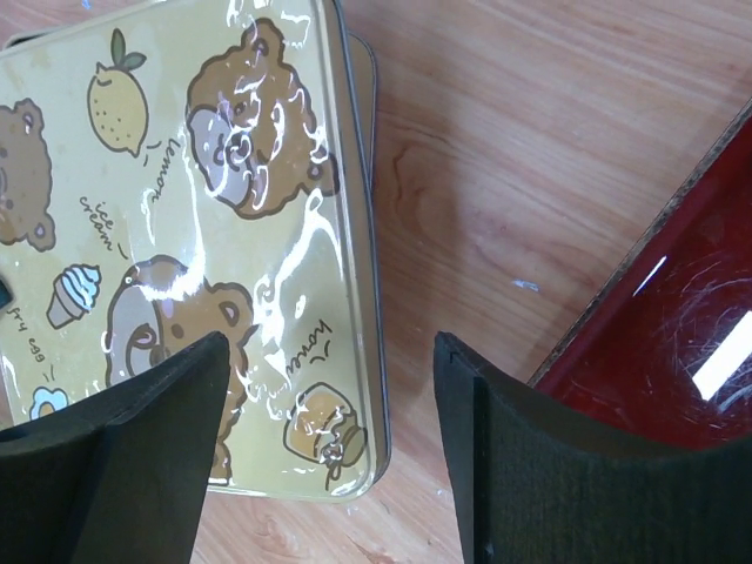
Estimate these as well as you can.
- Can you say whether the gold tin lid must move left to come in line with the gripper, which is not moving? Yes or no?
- No
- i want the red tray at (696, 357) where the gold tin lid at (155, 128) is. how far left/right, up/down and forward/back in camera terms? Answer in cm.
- Left by 17.9 centimetres, up by 7.8 centimetres and forward by 1.7 centimetres
